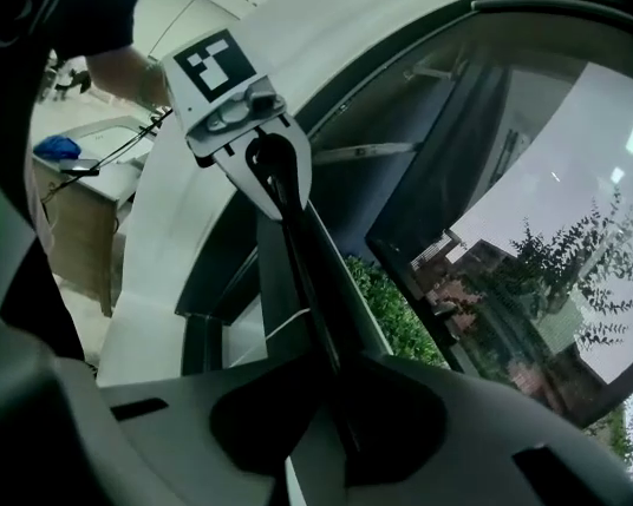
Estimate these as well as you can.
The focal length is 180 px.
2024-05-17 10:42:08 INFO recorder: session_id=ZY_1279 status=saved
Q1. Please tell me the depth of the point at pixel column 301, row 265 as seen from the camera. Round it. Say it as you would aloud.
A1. fifteen centimetres

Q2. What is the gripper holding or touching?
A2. It seems to be at a dark, slender part by the window frame, but it's hard to tell whether it's gripping it.

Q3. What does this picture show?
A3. A gripper camera's tilted view of a dark-framed window with greenery and brick-coloured buildings visible in the glass, with a desk and part of a person at the left.

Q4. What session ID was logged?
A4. The logged session ID is ZY_1279.

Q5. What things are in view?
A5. Window, gripper, black-and-white marker, desk, blue item, cables, person's arm, green leaves

